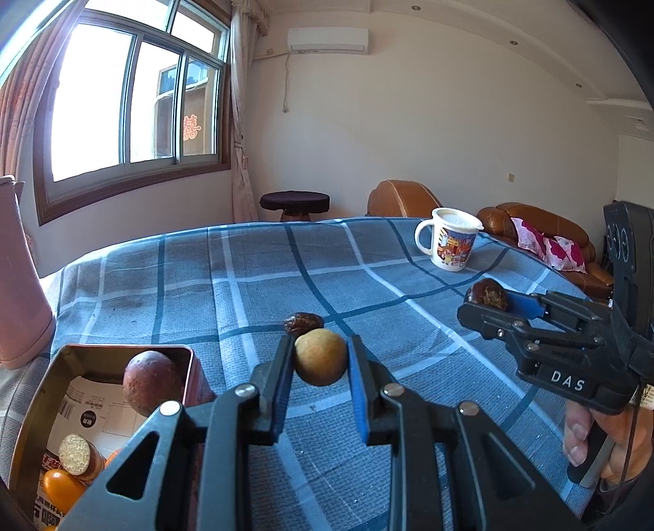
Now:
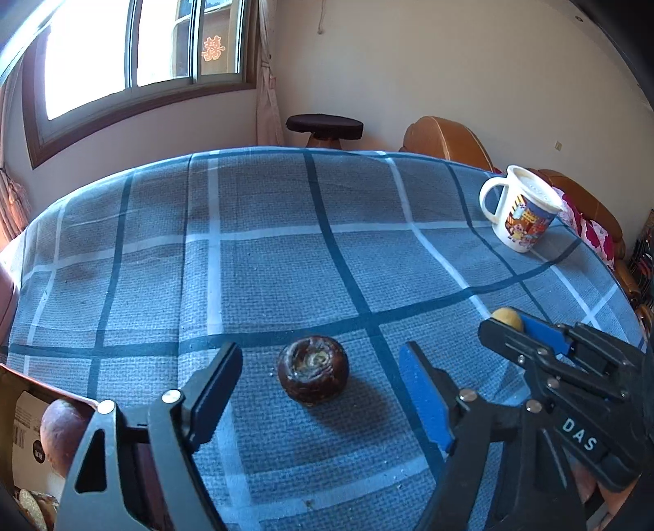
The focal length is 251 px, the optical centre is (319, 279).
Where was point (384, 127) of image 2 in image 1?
[347, 197]
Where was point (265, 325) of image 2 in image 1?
[273, 322]
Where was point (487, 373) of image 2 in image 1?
[422, 338]
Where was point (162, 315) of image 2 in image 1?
[203, 323]
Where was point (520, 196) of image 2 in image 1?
[442, 229]
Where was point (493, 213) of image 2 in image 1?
[428, 248]
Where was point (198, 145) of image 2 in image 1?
[182, 223]
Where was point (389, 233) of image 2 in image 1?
[347, 272]
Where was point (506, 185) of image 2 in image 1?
[433, 224]
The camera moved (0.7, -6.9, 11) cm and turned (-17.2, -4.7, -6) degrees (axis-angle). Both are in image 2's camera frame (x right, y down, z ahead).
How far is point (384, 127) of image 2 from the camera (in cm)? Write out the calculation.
Same point in image 1: (347, 197)
Lens distortion: too large to triangulate
Estimated depth ≈ 189.6 cm
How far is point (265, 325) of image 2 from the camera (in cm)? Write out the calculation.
Same point in image 1: (273, 322)
Lens distortion: small
With the camera's turn undone = (273, 322) rotated by (17.2, 4.7, 6) degrees = (294, 242)
Parallax in y = 242 - 325 = -83 px
Pixels from centre = 242 - 279 = -37 px
Depth = (focal length * move down - pixels from centre * move ahead) / parallax = (251 * (-6.9) - (-37) * 11) / (-83) = (-1731.9 - (-407)) / (-83) = -1324.9 / (-83) = 16.0 cm
